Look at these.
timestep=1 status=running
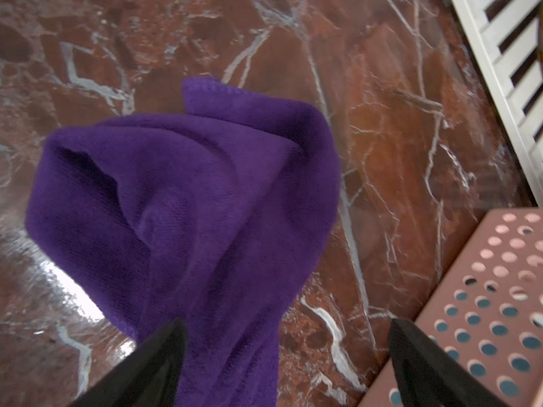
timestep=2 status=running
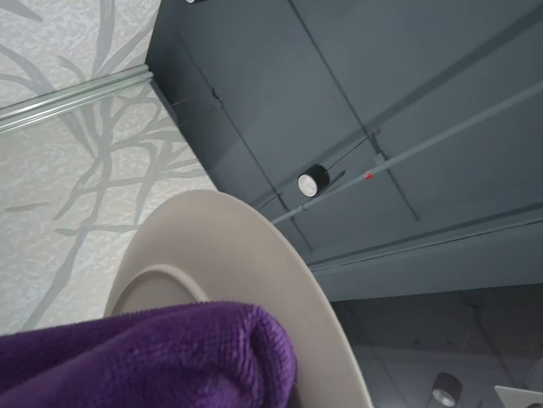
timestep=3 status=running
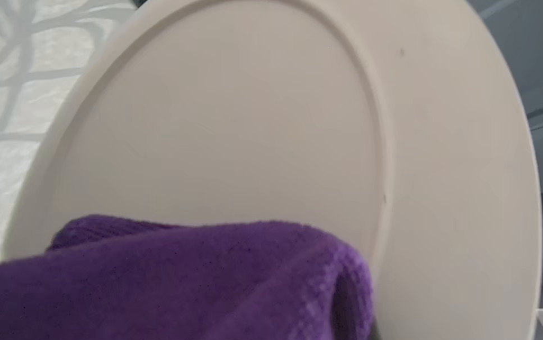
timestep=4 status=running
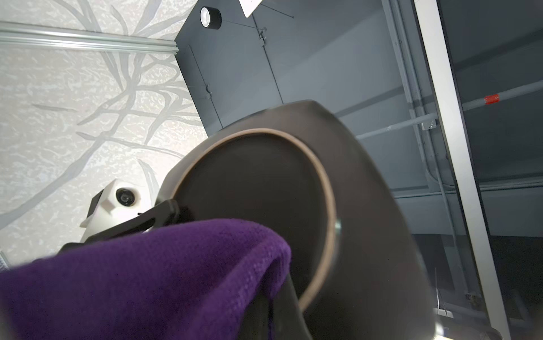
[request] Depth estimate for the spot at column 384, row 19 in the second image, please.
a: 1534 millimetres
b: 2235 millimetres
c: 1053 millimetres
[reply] b
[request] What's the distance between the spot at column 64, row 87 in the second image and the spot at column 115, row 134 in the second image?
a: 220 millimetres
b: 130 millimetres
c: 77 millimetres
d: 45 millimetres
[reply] b
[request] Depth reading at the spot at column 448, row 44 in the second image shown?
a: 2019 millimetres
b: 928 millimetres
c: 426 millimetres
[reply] a
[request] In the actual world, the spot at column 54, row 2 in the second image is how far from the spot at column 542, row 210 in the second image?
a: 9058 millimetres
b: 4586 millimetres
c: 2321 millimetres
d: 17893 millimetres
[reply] c
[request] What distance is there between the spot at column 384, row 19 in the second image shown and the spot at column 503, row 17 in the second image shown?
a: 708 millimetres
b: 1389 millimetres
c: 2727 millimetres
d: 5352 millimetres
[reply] a
